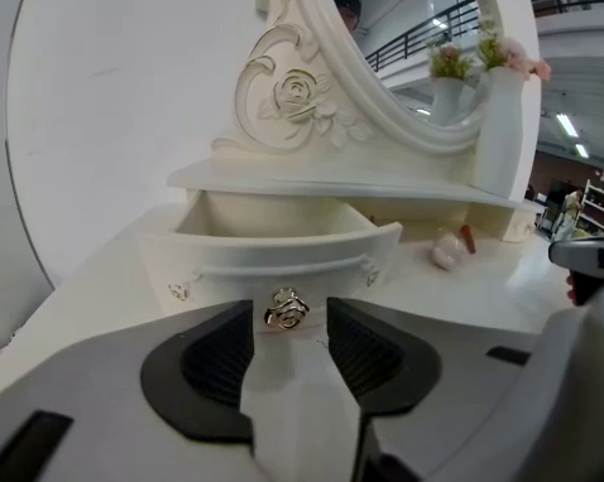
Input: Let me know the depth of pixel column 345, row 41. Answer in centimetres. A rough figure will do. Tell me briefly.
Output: From where the picture was taken, pixel column 345, row 41 is about 17cm away.
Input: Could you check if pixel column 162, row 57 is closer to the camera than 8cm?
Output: nope
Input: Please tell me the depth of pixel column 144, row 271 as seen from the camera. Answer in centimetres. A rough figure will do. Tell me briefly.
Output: Pixel column 144, row 271 has a depth from the camera of 16cm.
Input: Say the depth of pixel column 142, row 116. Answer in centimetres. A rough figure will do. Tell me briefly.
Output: The depth of pixel column 142, row 116 is 20cm.
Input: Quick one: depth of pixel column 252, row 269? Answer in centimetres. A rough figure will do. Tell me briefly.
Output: From the viewpoint of this photo, pixel column 252, row 269 is 10cm away.
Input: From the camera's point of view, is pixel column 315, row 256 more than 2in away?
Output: yep
